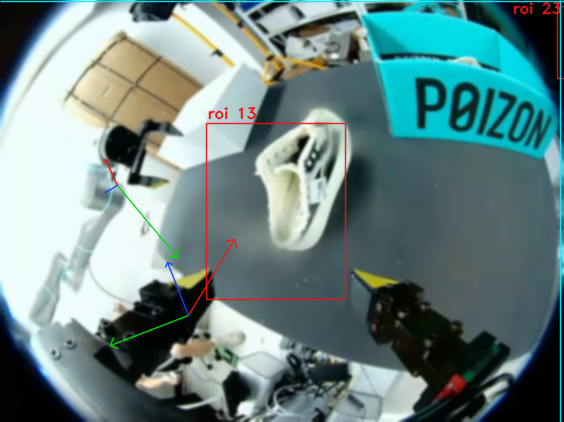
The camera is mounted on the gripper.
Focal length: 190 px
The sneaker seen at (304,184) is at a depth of 24.4 centimeters.
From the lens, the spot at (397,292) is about 6.7 centimeters away.
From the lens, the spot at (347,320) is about 22.3 centimeters away.
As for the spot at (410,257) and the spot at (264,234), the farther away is the spot at (264,234).
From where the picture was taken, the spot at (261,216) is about 37.3 centimeters away.
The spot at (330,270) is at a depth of 26.5 centimeters.
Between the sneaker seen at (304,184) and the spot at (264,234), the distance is 15.2 centimeters.
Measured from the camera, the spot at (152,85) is 96.1 centimeters away.
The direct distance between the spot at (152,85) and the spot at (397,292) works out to 175.5 centimeters.
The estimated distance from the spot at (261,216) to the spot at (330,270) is 17.6 centimeters.
